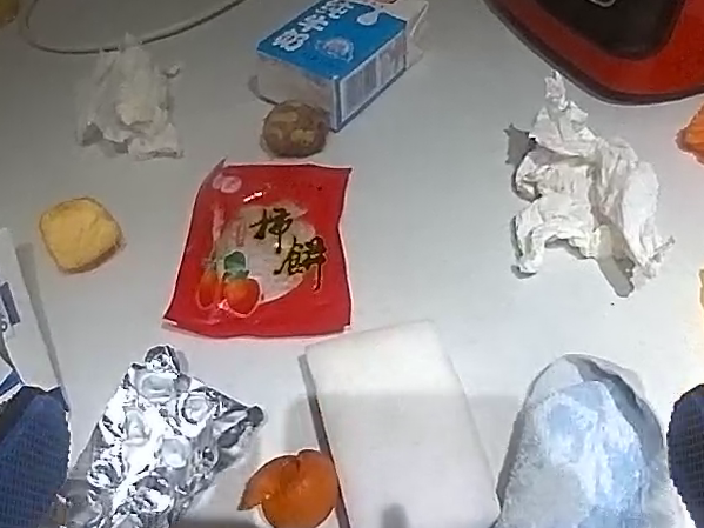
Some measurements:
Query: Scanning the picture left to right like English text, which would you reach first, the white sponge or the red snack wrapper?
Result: the red snack wrapper
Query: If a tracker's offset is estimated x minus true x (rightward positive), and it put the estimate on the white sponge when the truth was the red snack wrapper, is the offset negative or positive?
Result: positive
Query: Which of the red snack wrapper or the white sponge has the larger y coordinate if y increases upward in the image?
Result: the red snack wrapper
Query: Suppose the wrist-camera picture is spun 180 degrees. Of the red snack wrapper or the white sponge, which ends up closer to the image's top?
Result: the white sponge
